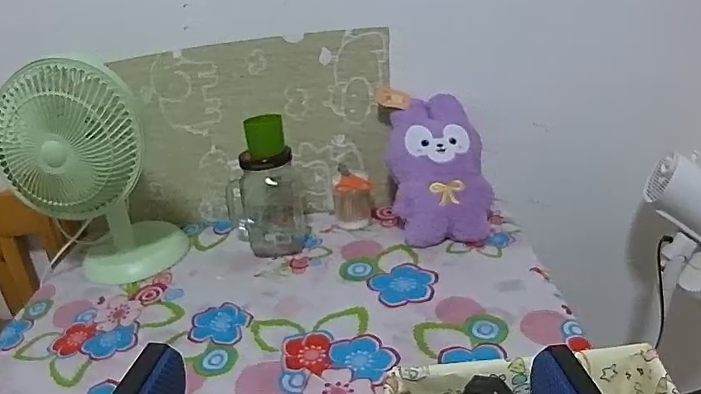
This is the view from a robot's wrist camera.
> camera frame is x right, y up, z backward. where is the purple plush bunny, in cm?
(11.6, 2.2, -66.3)
